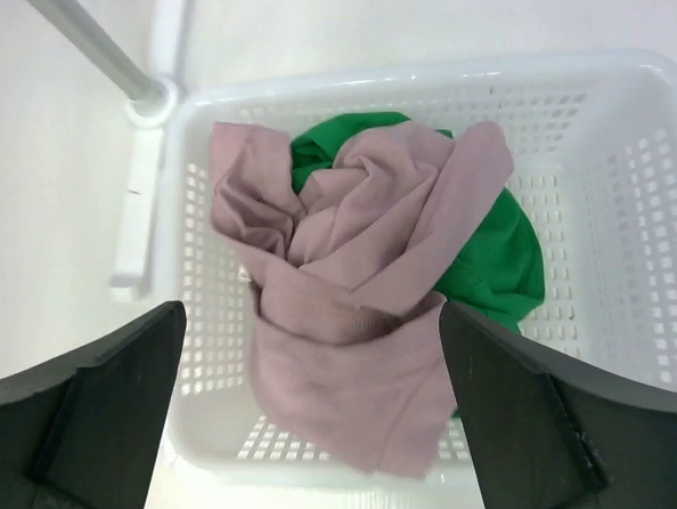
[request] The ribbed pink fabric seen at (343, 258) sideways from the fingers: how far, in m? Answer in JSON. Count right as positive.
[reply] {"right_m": 0.02}
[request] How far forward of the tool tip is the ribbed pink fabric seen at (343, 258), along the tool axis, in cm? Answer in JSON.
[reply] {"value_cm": 9}
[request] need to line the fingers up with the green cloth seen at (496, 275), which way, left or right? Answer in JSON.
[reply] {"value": "right"}
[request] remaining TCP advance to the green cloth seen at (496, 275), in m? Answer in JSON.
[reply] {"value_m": 0.10}
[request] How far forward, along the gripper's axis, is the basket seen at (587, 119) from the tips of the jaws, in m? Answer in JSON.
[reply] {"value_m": 0.20}
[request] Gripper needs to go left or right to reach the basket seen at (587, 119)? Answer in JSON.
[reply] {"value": "right"}
